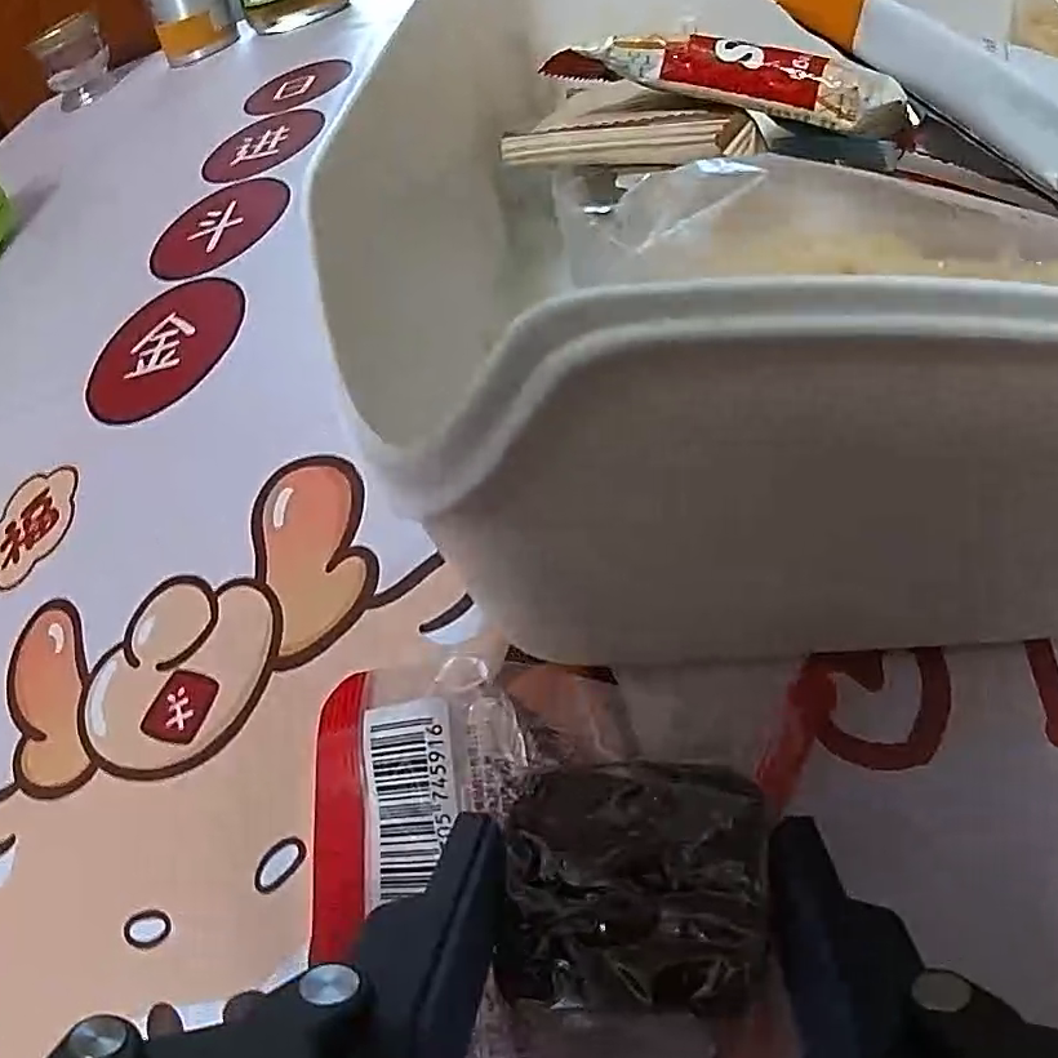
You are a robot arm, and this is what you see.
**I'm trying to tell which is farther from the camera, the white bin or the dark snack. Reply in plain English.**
The dark snack is the more distant one.

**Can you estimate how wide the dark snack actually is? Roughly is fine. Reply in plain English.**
It measures about 37 millimeters.

